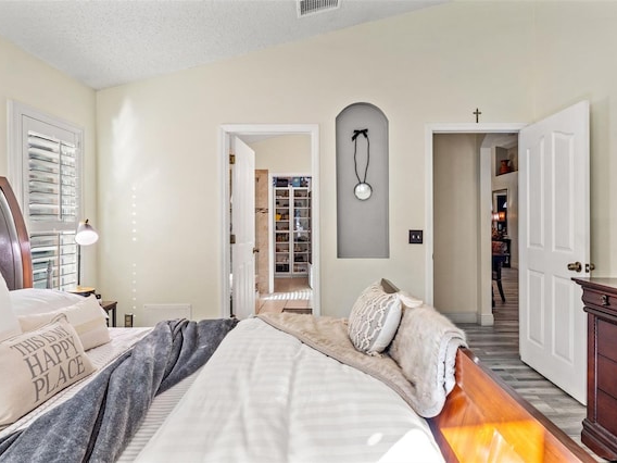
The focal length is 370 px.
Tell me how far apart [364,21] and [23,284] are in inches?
130

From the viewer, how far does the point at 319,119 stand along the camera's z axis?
11.1 feet

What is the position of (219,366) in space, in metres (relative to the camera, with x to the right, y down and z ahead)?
(-0.33, 0.50, 1.39)

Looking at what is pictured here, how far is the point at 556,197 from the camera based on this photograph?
276cm

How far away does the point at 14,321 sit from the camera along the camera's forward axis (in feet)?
5.25

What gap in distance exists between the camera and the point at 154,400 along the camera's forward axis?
4.56 ft

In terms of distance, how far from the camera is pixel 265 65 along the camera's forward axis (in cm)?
340

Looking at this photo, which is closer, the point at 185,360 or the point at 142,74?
the point at 185,360

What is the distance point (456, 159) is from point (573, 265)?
2.27 metres

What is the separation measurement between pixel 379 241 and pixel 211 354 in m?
2.08

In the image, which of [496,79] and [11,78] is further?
[496,79]

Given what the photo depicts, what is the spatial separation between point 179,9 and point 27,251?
1.90 m

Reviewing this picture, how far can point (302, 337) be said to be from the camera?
1.75m

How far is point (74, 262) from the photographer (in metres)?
3.16

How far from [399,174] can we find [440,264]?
1.67 metres

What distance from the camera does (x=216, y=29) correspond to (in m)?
2.93

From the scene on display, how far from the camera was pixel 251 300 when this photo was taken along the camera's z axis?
4226mm

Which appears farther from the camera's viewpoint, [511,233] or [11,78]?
[511,233]

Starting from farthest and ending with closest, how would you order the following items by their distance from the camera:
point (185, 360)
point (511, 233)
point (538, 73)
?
point (511, 233) → point (538, 73) → point (185, 360)

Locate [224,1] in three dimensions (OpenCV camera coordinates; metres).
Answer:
(-0.59, -1.60, 2.60)

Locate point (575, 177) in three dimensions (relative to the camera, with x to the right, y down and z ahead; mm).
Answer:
(1880, -379, 2562)

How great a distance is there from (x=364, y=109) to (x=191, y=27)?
1.58 metres

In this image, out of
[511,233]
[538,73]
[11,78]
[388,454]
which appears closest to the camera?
[388,454]
